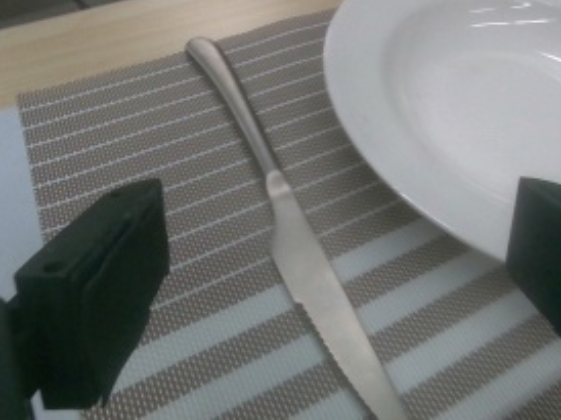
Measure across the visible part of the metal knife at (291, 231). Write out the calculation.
Physical size ≈ 1.7 cm
Endpoints: (273, 241), (308, 223)
Size in pixels = √((308 − 273)² + (241 − 223)²) = 39 px
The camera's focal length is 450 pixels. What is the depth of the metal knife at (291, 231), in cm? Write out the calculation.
Distance from the camera = focal length × physical size / size in pixels = 450 × 1.7 / 39 = 19.6 cm
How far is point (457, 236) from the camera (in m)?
0.157
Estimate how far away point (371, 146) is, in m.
0.179
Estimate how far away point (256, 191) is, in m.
0.204
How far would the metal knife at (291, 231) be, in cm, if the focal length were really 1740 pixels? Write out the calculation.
Distance from the camera = focal length × physical size / size in pixels = 1740 × 1.7 / 39 = 75.8 cm
